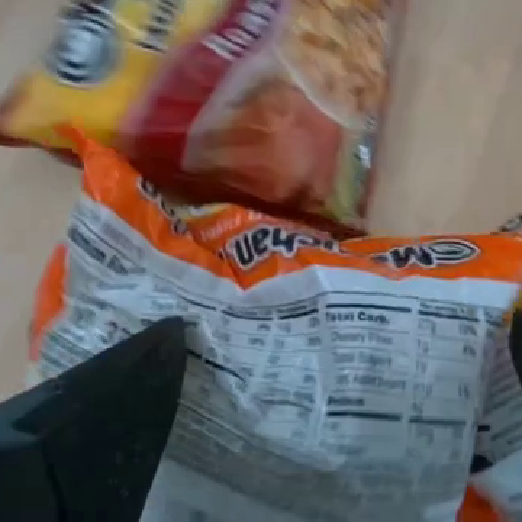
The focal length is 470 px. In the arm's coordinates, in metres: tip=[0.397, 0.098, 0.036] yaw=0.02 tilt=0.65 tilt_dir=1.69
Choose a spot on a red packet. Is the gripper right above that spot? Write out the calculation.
Red packet: pixel (263, 102)
Spot straight below the gripper: (348, 338)
Error right in the picture ≈ -0.024 m
Error up in the picture ≈ 0.072 m
Picture right, in the arm's axes = (cos(yaw), sin(yaw)) = (cos(0.02), sin(0.02)) = (1.000, 0.020)
Picture up, in the arm's axes = (-sin(yaw), cos(yaw)) = (-0.020, 1.000)
Move = error right × picture right + error up × picture up = -0.024 × (1.000, 0.020) + 0.072 × (-0.020, 1.000) = (-0.025, 0.072) m
Target = tip + move = (0.397, 0.098) + (-0.025, 0.072) = (0.372, 0.170) m
Distance to move = √((-0.025)² + 0.072²) = 0.076 m
Lined up (within 0.02 m)? 0.076 ≥ 0.02, so no
